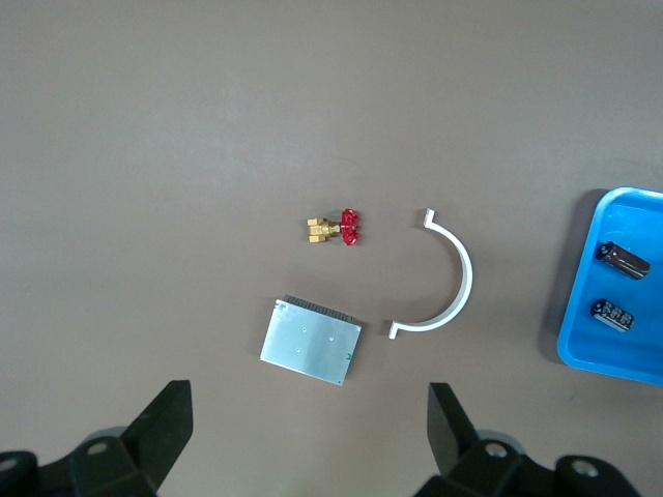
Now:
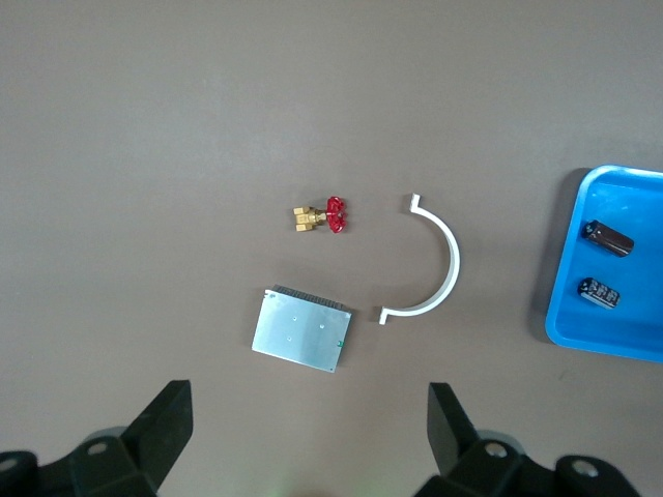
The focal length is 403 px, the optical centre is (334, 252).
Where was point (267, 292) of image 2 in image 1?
[278, 302]
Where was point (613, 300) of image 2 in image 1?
[627, 323]
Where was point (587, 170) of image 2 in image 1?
[604, 191]
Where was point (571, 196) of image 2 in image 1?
[587, 216]
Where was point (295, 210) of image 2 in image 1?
[309, 221]
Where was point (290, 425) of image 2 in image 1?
[295, 436]
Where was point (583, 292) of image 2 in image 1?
[597, 314]
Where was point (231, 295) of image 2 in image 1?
[241, 304]
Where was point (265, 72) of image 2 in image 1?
[284, 83]
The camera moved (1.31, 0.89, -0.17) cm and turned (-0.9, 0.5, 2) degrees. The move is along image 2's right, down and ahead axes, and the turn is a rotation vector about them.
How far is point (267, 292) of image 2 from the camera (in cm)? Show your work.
Same point in image 1: (278, 302)
Lens distortion: small
Without the rotation = (278, 302) rotated by (0.9, -0.5, -2) degrees = (276, 298)
Shift in x = 276 - 267 = 9 px, too small to triangulate
Estimated depth ≈ 58.8 cm
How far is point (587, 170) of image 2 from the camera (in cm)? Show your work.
Same point in image 1: (604, 191)
Lens distortion: small
Without the rotation = (604, 191) rotated by (0.9, -0.5, -2) degrees = (597, 176)
Shift in x = 597 - 587 = 10 px
Pixels from centre = 597 - 334 = 263 px
Depth = (focal length × move right - pixels from centre × move ahead) / shift = (403 × 1.31 - 263 × (-0.17)) / 10 = (527.93 - (-44.71)) / 10 = 572.64 / 10 = 57.3 cm
